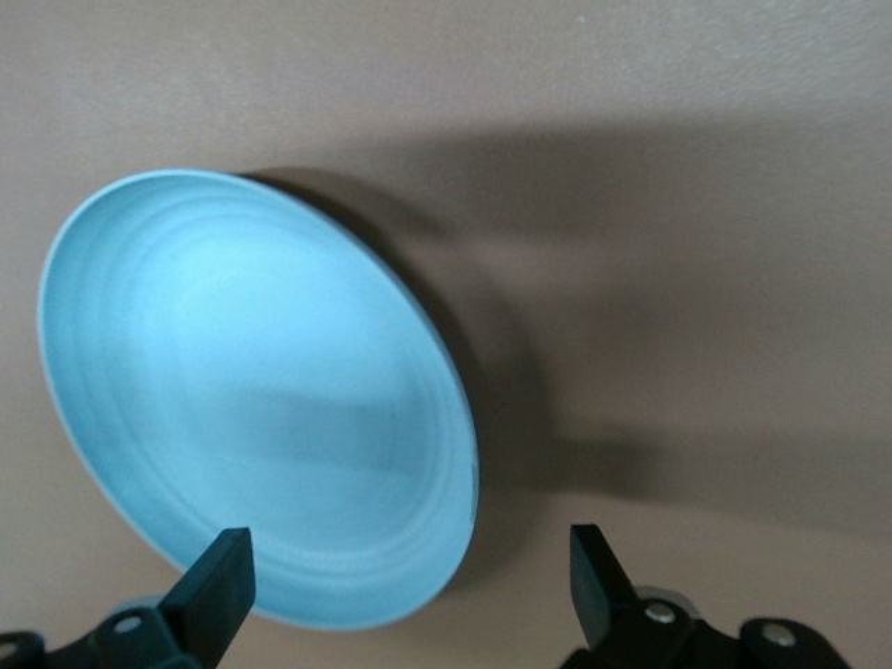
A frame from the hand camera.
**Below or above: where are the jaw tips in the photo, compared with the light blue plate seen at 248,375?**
Below

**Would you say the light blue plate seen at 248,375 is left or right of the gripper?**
Left

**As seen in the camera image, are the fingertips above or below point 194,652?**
Above

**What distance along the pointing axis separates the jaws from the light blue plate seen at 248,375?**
7.3cm

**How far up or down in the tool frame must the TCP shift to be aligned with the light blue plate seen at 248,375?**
Up 3.5cm

